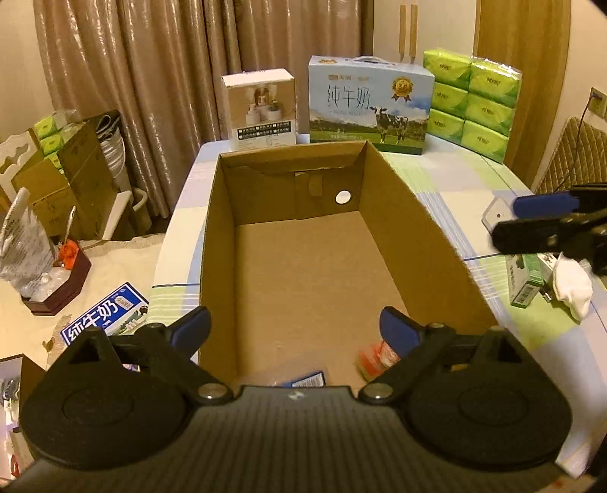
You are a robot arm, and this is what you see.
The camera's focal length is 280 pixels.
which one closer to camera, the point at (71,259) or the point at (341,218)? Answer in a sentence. Comparing how far the point at (71,259) and the point at (341,218) are from the camera, the nearer is the point at (341,218).
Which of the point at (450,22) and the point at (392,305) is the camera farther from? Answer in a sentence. Comparing how far the point at (450,22) and the point at (392,305) are from the camera, the farther is the point at (450,22).
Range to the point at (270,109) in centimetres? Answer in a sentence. The z-distance from the camera to the point at (270,109) is 50.5 cm.
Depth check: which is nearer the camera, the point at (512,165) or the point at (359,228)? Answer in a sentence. Between the point at (359,228) and the point at (512,165), the nearer to the camera turns out to be the point at (359,228).
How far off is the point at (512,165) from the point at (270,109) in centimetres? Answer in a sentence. The actual distance between the point at (270,109) and the point at (512,165) is close to 90.7 cm.
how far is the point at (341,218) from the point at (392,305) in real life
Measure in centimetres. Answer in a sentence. The point at (341,218) lies at a distance from the point at (392,305) of about 17.2 cm.
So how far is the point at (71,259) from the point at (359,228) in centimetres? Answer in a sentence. The distance of the point at (71,259) from the point at (359,228) is about 85.8 cm.
